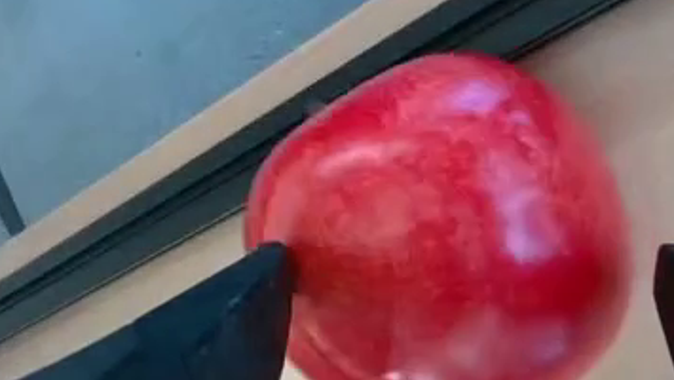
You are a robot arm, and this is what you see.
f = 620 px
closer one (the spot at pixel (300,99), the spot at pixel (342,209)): spot at pixel (342,209)
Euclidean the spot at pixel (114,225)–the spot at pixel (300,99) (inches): 3.7
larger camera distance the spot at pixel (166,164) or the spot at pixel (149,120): spot at pixel (149,120)
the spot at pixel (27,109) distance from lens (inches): 62.1
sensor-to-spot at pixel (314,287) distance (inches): 4.4
